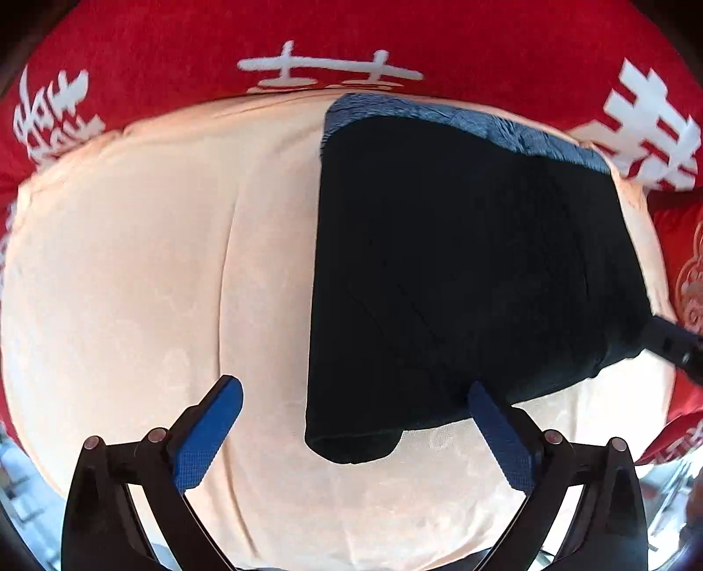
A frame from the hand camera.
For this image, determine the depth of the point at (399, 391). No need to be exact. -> Roughly 12 centimeters
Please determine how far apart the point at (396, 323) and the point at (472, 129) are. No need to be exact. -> Roughly 15 centimeters
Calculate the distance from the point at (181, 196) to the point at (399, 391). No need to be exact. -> Roughly 25 centimeters
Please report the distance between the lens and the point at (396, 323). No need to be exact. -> Roughly 13 centimeters
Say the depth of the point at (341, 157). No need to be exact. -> Roughly 15 centimeters
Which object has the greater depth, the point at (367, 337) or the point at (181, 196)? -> The point at (181, 196)
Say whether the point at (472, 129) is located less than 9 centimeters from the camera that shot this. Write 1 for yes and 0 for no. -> 0
